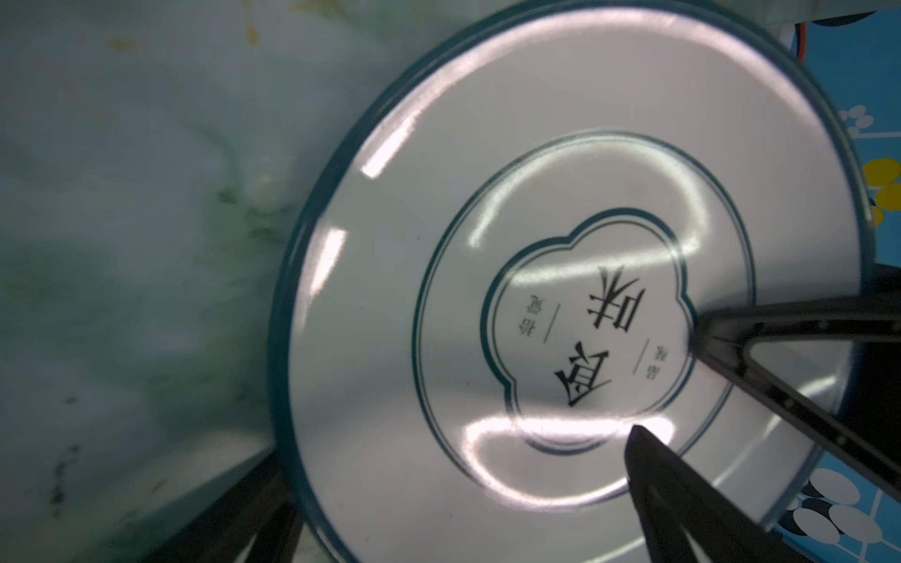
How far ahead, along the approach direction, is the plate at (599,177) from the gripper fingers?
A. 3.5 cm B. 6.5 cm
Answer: A.
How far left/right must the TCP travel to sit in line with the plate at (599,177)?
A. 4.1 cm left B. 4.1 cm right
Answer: B.
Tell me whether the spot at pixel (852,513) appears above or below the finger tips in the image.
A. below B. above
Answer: A.
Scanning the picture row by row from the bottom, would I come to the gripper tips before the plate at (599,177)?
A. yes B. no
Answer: A.
